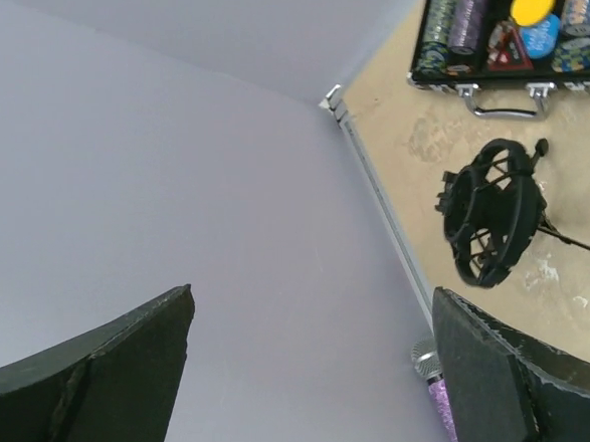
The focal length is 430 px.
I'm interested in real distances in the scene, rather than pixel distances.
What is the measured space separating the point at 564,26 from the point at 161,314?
1.638 ft

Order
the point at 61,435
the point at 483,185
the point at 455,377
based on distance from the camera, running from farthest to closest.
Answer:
1. the point at 483,185
2. the point at 455,377
3. the point at 61,435

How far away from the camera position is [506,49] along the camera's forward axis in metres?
0.497

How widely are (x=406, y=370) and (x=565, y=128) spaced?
0.355 metres

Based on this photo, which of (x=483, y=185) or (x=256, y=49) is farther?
(x=256, y=49)

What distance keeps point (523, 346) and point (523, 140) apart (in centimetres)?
48.4

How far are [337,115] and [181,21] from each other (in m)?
0.310

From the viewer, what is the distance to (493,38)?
515mm

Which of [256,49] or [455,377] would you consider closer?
[455,377]

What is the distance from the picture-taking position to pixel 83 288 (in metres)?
0.410

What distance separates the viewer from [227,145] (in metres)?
0.627

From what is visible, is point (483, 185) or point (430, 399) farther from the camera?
point (430, 399)

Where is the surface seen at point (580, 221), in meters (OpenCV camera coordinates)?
(0.306, 0.001, 0.434)

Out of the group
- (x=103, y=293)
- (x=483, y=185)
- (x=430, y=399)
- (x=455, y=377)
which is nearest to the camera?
(x=455, y=377)

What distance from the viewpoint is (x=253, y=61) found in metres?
0.723

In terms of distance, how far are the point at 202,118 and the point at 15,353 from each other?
1.260 feet

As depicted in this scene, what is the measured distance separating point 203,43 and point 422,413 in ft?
2.012

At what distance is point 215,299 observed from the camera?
1.556ft

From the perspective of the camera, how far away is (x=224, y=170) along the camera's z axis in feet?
1.949

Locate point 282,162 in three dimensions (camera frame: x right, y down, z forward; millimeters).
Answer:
(-17, -91, 673)

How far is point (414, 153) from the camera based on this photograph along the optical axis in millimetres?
631

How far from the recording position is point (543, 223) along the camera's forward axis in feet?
1.497

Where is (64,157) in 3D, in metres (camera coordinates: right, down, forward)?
(-0.242, -0.068, 0.479)
